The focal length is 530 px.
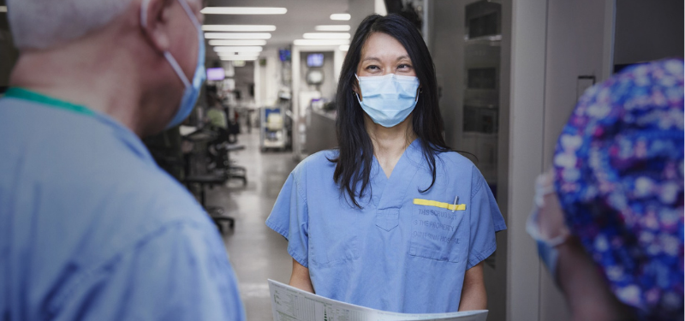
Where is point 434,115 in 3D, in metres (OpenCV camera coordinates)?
(0.27, -0.13, 1.57)

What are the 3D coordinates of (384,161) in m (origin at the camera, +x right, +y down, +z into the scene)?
(0.12, 0.00, 1.54)

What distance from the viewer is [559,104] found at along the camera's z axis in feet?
6.14

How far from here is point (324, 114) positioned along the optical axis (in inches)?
326

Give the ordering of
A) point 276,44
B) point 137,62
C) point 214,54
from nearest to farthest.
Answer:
point 137,62 → point 276,44 → point 214,54

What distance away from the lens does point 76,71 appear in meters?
0.60

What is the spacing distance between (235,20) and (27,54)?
8.34 metres

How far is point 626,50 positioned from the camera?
4.83 ft

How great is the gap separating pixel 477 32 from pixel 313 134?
744 centimetres

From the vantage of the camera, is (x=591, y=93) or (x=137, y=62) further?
(x=137, y=62)

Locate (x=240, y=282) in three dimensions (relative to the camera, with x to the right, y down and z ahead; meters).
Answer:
(-0.82, 0.99, 4.31)

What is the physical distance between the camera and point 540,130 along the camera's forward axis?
1960mm

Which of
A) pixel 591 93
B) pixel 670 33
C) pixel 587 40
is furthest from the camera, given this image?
pixel 587 40

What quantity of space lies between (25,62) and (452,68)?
7.52 ft

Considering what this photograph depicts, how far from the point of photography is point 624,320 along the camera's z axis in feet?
1.69

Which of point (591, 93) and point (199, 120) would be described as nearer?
point (591, 93)

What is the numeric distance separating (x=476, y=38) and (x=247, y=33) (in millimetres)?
9252

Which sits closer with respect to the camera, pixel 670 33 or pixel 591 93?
pixel 591 93

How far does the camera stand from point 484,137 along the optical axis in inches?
92.3

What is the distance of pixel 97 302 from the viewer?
0.54m

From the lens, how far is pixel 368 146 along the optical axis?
5.04ft

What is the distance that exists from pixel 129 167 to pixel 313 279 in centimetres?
92

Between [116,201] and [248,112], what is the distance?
19764 millimetres
